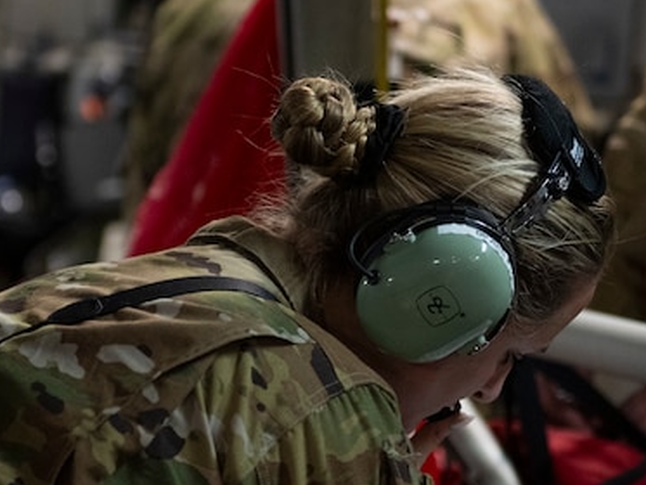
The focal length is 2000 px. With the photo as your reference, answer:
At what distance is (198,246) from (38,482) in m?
0.28

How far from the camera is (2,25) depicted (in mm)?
6617

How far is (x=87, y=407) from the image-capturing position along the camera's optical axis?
136cm

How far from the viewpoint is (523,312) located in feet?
5.06

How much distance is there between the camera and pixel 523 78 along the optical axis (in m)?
1.59

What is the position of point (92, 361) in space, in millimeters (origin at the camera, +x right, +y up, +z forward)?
(-159, -82, 1380)

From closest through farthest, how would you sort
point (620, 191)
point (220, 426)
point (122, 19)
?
1. point (220, 426)
2. point (620, 191)
3. point (122, 19)

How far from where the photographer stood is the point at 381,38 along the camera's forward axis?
2.37m

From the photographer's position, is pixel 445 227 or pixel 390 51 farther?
pixel 390 51

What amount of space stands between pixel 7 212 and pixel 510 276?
4.59 metres

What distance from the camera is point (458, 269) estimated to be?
1430mm

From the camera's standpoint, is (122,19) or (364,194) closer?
(364,194)

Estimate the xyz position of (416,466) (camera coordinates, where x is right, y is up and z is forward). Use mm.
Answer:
(67, -160, 1427)

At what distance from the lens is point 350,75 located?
94.6 inches

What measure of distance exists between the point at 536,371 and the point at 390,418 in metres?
0.97

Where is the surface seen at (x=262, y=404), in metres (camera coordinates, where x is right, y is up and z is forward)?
(-0.04, -0.11, 1.38)

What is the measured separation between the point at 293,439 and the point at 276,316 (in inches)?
4.1

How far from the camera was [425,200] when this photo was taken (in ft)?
4.91

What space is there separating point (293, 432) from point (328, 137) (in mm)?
247

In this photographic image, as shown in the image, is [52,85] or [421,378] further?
[52,85]

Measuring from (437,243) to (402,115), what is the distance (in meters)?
0.13

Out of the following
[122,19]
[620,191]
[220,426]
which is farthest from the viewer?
[122,19]

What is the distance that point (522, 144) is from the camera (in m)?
1.54
